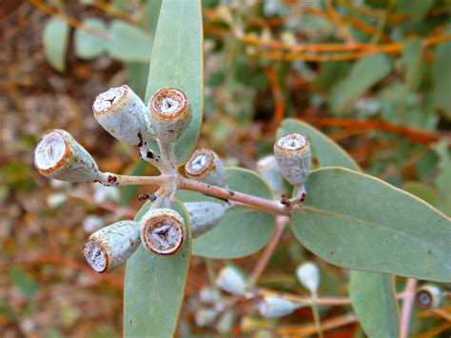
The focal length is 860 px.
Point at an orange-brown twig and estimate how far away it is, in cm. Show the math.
Location: (376, 127)
Edge pixels: (305, 118), (440, 137)
Span in the image = √((440 - 305)² + (137 - 118)²) = 136 px
Actual span ≈ 3.8 cm
Distance = focal length × actual span / span in the image = 860 × 3.8 / 136 = 24.0 cm
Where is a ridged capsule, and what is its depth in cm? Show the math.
Location: (65, 158)
Edge pixels: (38, 144), (101, 178)
Span in the image = √((101 - 38)² + (178 - 144)²) = 72 px
Actual span ≈ 1.0 cm
Distance = focal length × actual span / span in the image = 860 × 1.0 / 72 = 11.9 cm
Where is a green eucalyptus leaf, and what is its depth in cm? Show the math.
Location: (236, 221)
Edge pixels: (217, 258), (258, 175)
Span in the image = √((258 - 217)² + (258 - 175)²) = 93 px
Actual span ≈ 1.6 cm
Distance = focal length × actual span / span in the image = 860 × 1.6 / 93 = 14.8 cm
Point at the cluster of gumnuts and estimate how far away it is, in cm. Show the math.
Location: (148, 139)
Edge pixels: (40, 171), (308, 171)
Span in the image = 308 - 40 = 268 px
Actual span ≈ 4.0 cm
Distance = focal length × actual span / span in the image = 860 × 4.0 / 268 = 12.8 cm
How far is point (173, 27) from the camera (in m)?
0.14
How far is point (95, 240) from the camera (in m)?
0.13
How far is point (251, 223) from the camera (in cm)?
15.4
